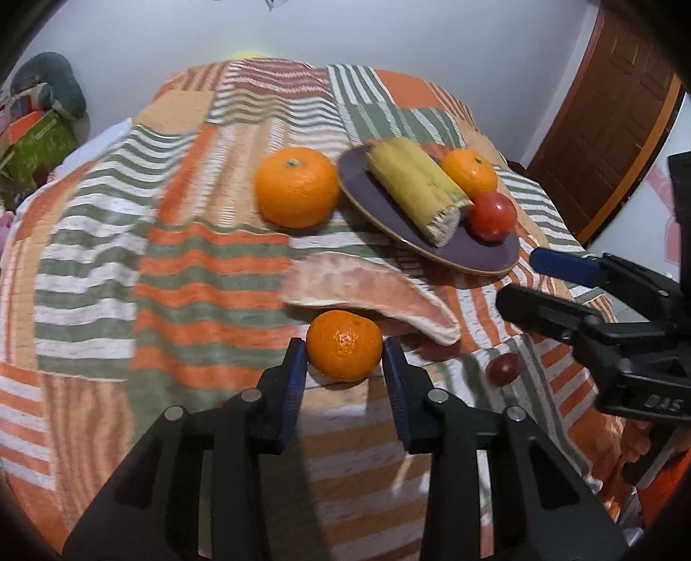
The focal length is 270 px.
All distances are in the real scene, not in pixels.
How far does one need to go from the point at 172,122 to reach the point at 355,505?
0.416m

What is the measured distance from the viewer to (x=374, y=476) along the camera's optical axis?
103mm

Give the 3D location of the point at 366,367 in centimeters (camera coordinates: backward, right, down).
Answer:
(-10.8, 0.8, 3.8)

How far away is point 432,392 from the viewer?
0.077 m

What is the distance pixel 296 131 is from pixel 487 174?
0.731 ft

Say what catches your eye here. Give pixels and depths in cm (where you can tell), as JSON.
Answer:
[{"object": "small mandarin", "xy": [344, 351], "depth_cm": 10.5}, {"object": "purple plate", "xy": [475, 255], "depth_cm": 20.3}, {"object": "wooden door", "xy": [605, 129]}, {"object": "tomato", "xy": [492, 215], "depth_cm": 20.2}, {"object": "patchwork cloth", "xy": [129, 268], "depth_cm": 13.1}, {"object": "pomelo segment", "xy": [367, 289], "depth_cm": 14.5}]

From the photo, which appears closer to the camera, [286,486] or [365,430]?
[286,486]

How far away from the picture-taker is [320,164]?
0.561 ft

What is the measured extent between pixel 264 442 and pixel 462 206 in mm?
216

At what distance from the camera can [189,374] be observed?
11.2 cm

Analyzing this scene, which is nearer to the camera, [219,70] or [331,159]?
[331,159]

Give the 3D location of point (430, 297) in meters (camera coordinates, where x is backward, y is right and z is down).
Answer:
(-0.154, 0.051, 0.011)

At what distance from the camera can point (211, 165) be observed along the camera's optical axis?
0.198 meters

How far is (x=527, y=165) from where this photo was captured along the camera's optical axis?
66.29 inches

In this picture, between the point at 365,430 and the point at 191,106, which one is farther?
the point at 191,106

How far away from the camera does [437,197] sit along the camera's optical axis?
0.184 meters

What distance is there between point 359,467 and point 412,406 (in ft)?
0.207

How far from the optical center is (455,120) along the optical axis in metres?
0.395
